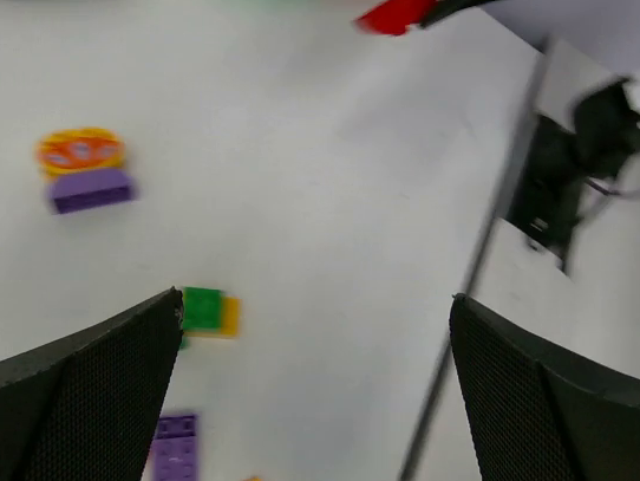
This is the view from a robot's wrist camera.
further back: pixel [324, 240] or pixel [380, 11]: pixel [324, 240]
estimated depth of pixel [66, 201]: 374 millimetres
deeper object, pixel [491, 409] vs pixel [495, 77]: pixel [495, 77]
depth reading for pixel [278, 26]: 543 millimetres
pixel [508, 383] depth estimate: 96 millimetres
range pixel [495, 77] to pixel [66, 201]: 566 millimetres
